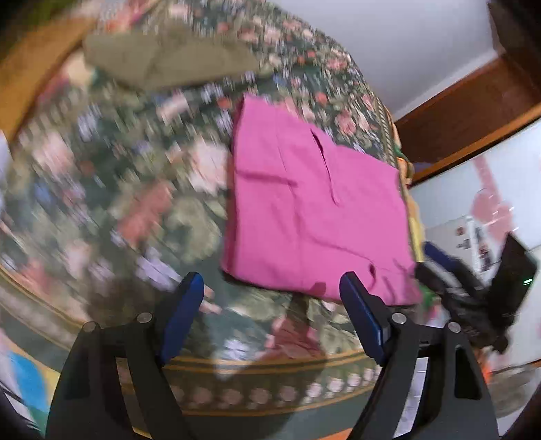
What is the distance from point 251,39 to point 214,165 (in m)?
0.451

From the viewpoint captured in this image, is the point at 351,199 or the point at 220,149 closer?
the point at 220,149

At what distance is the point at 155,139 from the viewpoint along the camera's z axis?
0.187 metres

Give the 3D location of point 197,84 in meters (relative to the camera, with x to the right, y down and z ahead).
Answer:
(-0.117, -0.216, 0.274)

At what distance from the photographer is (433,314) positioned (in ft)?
1.085

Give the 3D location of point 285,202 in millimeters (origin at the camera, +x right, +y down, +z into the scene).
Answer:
(12, -14, 168)

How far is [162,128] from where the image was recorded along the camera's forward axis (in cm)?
19.2

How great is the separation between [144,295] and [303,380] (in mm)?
117

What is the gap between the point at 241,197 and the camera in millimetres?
153

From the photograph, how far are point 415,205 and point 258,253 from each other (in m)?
0.522

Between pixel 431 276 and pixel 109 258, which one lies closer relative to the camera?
pixel 109 258

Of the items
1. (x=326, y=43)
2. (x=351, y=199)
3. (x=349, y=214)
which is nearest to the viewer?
(x=349, y=214)

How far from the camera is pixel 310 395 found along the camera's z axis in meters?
0.102

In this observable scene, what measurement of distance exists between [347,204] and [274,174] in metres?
0.123

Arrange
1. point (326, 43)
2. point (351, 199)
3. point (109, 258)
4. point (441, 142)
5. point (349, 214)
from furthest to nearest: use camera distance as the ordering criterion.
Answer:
point (441, 142) > point (326, 43) > point (351, 199) > point (349, 214) > point (109, 258)

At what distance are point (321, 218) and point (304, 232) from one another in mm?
30

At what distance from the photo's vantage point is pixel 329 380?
4.46 inches

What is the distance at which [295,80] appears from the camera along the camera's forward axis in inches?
12.02

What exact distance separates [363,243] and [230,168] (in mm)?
165

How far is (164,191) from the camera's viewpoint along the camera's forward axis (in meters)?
0.147

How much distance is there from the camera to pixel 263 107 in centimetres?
21.7

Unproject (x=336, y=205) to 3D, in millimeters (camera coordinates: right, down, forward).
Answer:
(72, -16, 222)

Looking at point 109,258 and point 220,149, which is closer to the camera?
point 109,258
